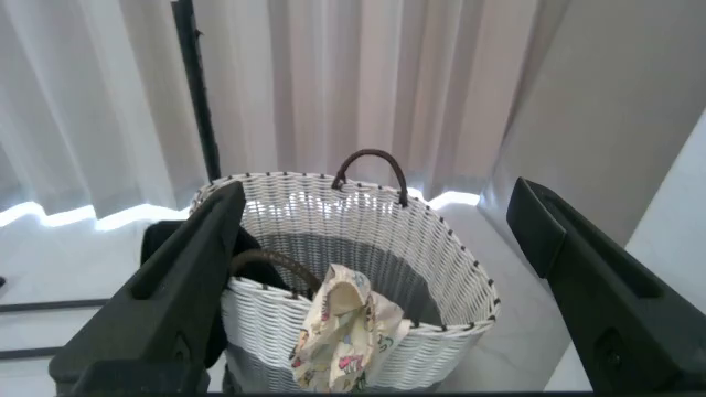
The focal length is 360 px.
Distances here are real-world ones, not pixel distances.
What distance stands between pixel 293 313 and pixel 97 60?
41.03 inches

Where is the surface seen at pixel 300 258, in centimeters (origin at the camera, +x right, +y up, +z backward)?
(-10.5, -13.4, -79.7)

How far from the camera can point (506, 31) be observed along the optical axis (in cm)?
111.3

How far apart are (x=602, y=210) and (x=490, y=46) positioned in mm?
593

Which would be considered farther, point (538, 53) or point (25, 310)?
point (538, 53)

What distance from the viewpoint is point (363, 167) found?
127.4 cm

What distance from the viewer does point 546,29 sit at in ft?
3.744

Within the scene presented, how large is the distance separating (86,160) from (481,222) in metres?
1.393

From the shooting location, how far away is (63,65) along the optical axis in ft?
3.317

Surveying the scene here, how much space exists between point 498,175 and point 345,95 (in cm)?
67.0

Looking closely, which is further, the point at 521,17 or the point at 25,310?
the point at 521,17

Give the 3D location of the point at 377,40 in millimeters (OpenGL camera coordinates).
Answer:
(88, 465, -1048)

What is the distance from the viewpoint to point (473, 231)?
1.311 m

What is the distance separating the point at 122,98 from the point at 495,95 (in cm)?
119.5

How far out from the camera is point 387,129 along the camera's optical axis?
119.6cm

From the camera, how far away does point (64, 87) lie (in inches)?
40.91

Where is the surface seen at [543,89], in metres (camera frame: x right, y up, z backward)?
(0.655, 0.364, -1.185)

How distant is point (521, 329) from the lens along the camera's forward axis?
95.9 cm

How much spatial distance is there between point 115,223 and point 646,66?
63.88 inches

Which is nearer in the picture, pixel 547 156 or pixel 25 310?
pixel 25 310

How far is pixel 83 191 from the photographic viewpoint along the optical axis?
126.9 cm
